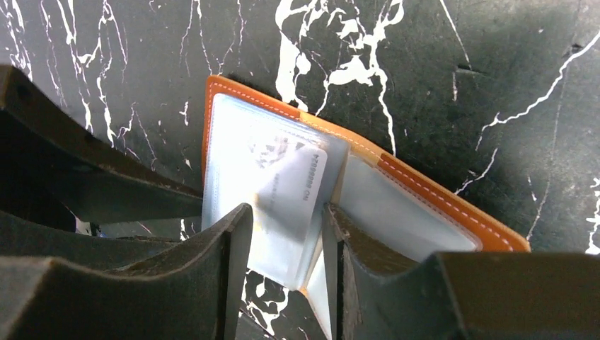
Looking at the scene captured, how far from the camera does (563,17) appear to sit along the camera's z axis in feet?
0.285

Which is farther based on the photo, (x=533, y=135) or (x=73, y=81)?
(x=73, y=81)

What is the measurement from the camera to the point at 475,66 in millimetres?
102

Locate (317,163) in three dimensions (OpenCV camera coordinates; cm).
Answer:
(0.7, -0.4, 13.7)

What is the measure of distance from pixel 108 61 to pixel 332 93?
0.597ft

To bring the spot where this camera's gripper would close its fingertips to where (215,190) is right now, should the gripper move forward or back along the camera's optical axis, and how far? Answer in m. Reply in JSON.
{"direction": "forward", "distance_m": 0.021}

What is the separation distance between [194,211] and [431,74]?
0.503 feet

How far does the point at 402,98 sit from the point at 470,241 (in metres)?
0.063

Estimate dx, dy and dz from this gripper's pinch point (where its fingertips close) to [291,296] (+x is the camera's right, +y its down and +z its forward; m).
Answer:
(0.002, 0.061, 0.046)

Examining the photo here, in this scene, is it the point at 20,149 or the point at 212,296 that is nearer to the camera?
the point at 212,296

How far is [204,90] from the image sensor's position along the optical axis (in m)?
0.176

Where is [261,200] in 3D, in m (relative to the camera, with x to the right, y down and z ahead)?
(-0.020, 0.014, 0.159)

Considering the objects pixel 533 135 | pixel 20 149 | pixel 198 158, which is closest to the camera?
pixel 533 135

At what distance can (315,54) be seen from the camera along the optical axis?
0.132m

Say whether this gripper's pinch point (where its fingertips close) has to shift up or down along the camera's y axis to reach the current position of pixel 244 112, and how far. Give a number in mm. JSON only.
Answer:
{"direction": "up", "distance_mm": 45}

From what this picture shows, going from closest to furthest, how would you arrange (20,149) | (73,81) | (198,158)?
1. (20,149)
2. (198,158)
3. (73,81)

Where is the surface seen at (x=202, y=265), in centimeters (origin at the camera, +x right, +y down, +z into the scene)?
(-2.4, 2.2, 7.4)

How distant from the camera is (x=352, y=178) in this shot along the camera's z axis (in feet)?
0.450

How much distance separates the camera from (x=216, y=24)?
15.6cm

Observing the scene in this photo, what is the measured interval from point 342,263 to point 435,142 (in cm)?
6.4

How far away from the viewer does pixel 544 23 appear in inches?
3.52

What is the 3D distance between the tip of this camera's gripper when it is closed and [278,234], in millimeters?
22

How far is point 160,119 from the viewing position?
20.9 cm

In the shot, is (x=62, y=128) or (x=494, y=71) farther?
(x=62, y=128)

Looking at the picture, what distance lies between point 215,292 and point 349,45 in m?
0.102

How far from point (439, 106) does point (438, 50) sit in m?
0.019

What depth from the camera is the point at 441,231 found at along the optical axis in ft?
0.420
